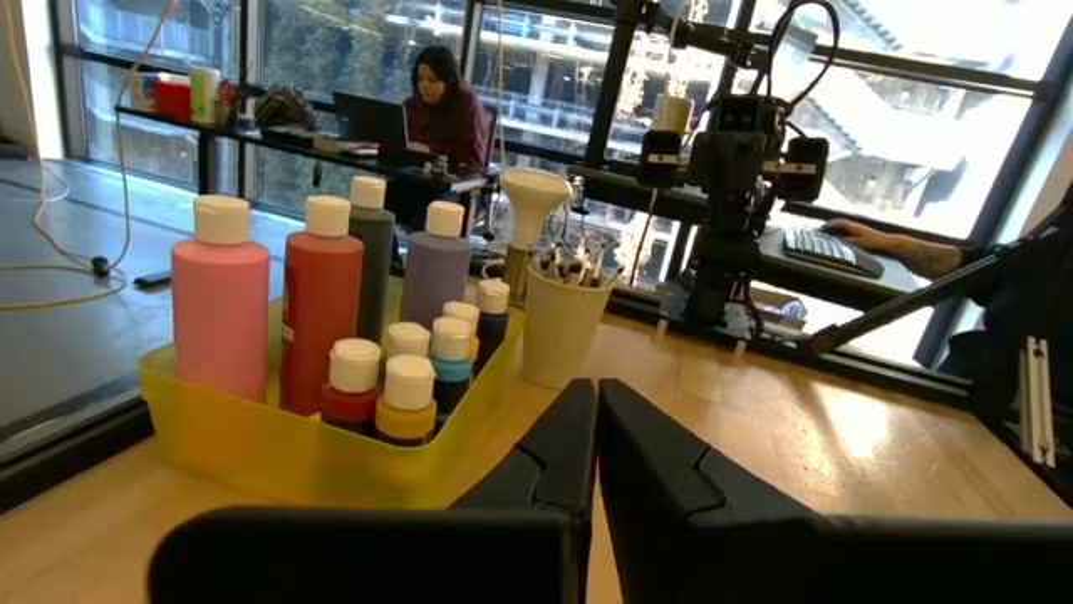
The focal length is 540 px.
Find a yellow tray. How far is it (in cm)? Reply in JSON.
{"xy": [255, 447], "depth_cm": 30.8}
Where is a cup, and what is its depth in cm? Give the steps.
Pixel: (564, 307)
Endpoints: (524, 323), (593, 339)
Apparent size = √((593 - 524)² + (339 - 323)²) = 71 px
Actual size ≈ 6.7 cm
Distance = focal length × actual size / apparent size = 540 × 6.7 / 71 = 51.0 cm
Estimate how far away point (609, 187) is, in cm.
122.6
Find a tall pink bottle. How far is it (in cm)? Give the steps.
Pixel: (218, 260)
Endpoints: (220, 197), (220, 390)
Apparent size = 390 - 197 = 193 px
Actual size ≈ 11.0 cm
Distance = focal length × actual size / apparent size = 540 × 11.0 / 193 = 30.8 cm
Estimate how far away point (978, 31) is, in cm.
277.7
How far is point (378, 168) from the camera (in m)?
2.019
